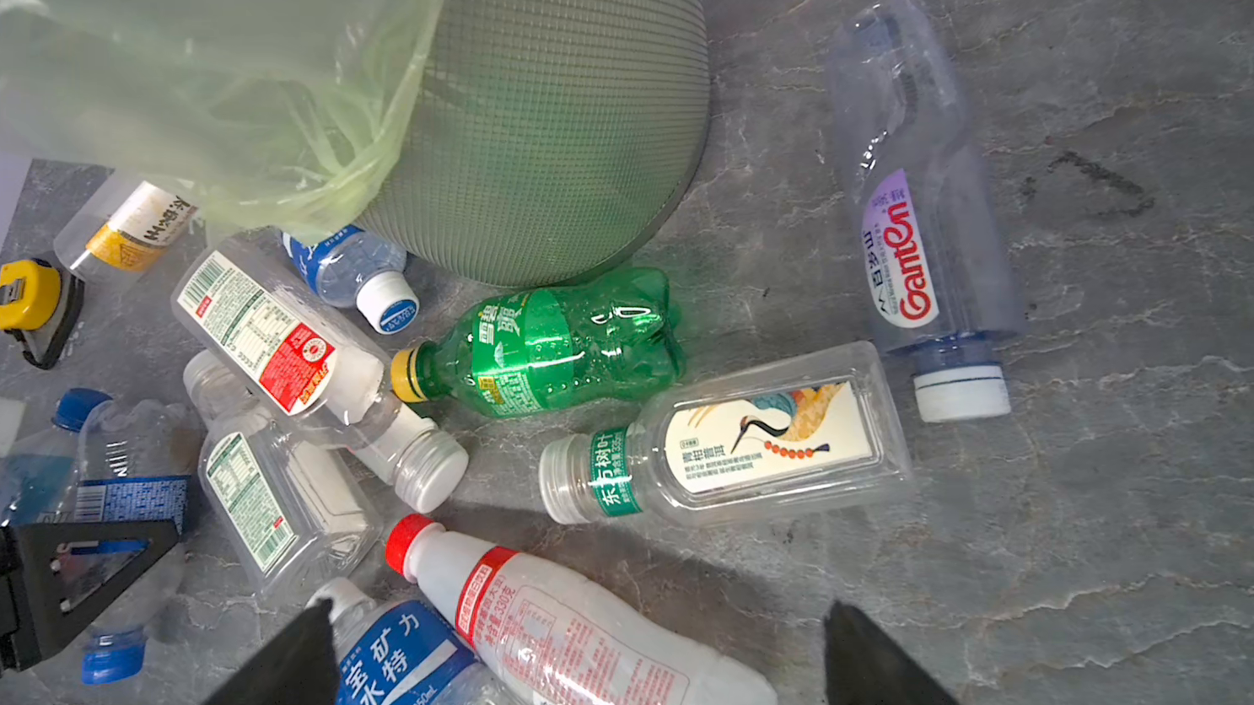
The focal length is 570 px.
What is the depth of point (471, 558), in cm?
28.7
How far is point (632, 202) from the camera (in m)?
0.290
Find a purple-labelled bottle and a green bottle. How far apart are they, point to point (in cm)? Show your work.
Purple-labelled bottle: at (949, 309), depth ≈ 22.6 cm
Green bottle: at (549, 348), depth ≈ 27.4 cm
Gap in the image plane ≈ 16.2 cm
Depth gap = 27.4 − 22.6 = 4.8 cm
Straight-line distance = √(gap in the image plane² + depth gap²) = √(16.2² + 4.8²) = 16.9 cm
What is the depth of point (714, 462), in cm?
23.4
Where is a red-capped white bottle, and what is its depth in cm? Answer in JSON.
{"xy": [667, 703], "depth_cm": 22.1}
